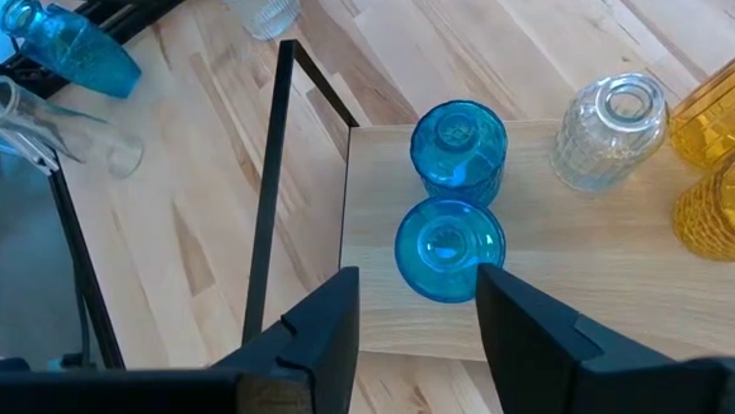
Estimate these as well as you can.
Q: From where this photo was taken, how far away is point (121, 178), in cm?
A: 50.1
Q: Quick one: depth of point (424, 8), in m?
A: 0.445
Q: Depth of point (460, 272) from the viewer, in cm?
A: 24.5
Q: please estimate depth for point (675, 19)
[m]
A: 0.373
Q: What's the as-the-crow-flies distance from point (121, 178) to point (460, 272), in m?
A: 0.440
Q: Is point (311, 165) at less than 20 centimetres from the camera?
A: No
